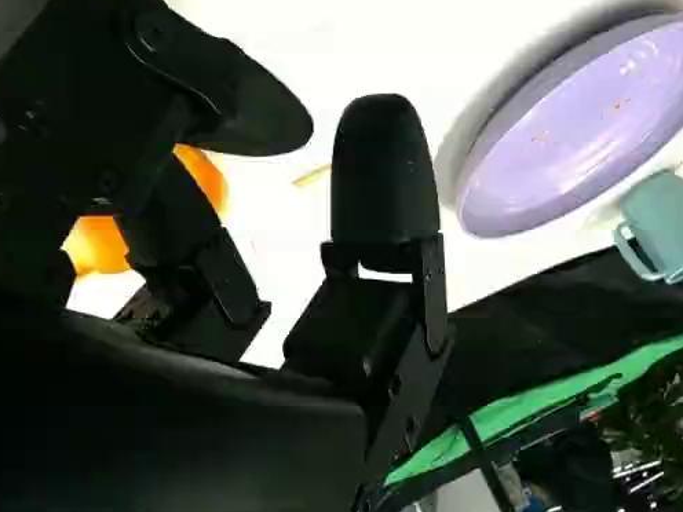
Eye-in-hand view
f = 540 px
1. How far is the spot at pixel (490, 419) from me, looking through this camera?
0.989 meters
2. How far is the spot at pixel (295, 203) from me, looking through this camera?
0.314 meters
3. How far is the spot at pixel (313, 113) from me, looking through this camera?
0.259 meters
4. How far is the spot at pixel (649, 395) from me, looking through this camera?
3.895 meters
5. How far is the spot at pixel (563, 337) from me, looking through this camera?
0.997 meters
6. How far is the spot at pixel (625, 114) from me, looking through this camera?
0.376 meters
